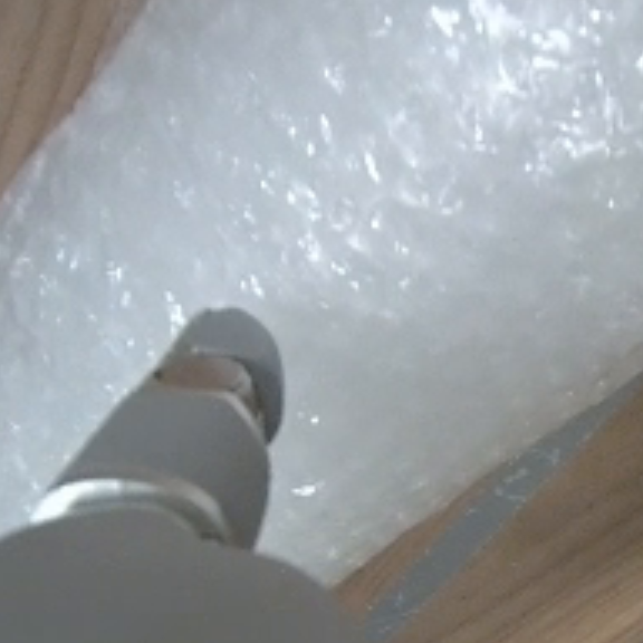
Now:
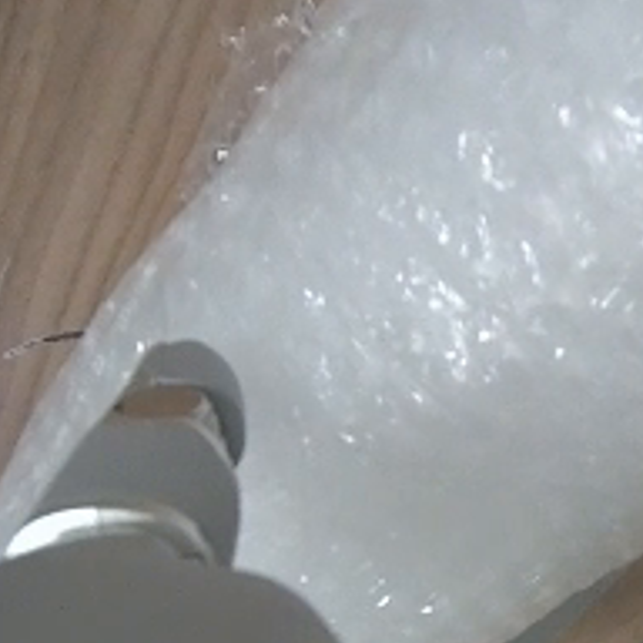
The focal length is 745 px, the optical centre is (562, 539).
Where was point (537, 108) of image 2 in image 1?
[365, 17]
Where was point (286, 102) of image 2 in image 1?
[157, 3]
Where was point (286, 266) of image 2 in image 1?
[157, 158]
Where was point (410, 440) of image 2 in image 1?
[273, 325]
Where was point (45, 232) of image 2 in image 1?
out of view
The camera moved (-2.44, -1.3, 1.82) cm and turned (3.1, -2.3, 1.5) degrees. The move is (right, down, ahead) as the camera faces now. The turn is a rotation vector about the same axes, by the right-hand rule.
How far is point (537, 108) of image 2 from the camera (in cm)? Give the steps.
In image 1: (365, 17)
Lens distortion: small, but non-square pixels can throw off triangulation
Estimated depth ≈ 10.6 cm
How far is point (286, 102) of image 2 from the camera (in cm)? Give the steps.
In image 1: (157, 3)
Lens distortion: small, but non-square pixels can throw off triangulation
Estimated depth ≈ 13.3 cm
